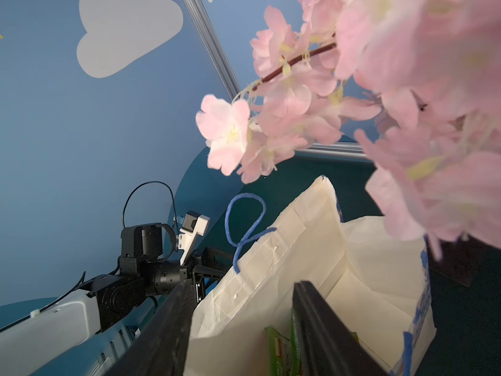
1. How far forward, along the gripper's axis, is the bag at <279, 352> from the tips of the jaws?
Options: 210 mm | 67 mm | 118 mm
118 mm
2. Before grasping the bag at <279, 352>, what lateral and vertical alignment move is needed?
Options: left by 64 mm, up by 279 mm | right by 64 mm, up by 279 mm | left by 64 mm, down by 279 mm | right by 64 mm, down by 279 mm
right by 64 mm, down by 279 mm
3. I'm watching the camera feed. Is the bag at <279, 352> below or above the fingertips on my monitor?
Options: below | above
below
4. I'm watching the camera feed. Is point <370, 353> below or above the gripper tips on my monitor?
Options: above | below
below
